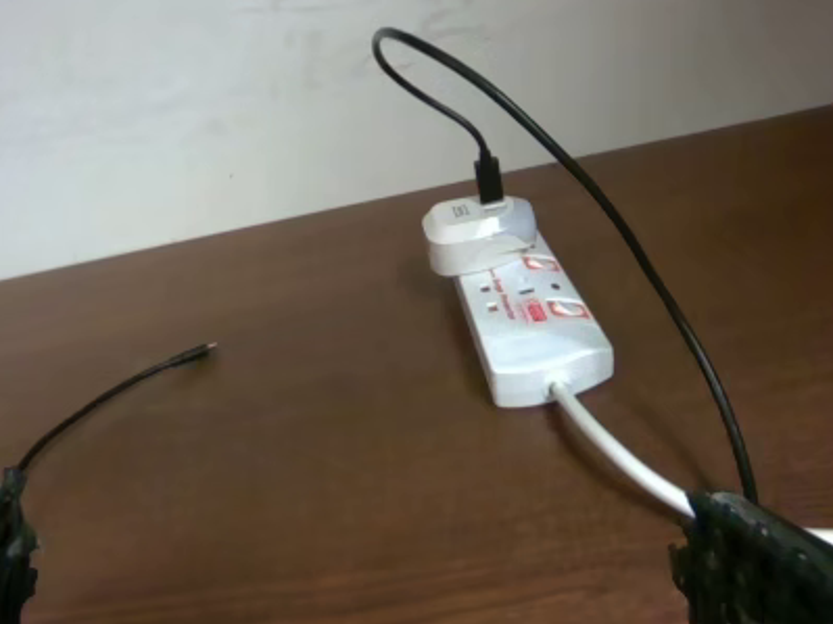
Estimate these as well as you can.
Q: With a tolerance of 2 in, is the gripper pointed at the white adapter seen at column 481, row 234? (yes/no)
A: No.
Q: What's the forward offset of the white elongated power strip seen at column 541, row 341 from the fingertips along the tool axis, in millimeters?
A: 237 mm.
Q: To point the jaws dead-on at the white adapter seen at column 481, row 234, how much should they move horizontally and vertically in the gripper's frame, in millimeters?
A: Right 74 mm; down 79 mm.
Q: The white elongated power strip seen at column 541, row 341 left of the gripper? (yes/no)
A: No.
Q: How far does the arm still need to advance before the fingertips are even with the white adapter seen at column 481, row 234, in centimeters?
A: 31.9 cm.
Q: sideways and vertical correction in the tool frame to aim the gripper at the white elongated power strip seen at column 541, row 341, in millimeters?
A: Right 95 mm; down 107 mm.
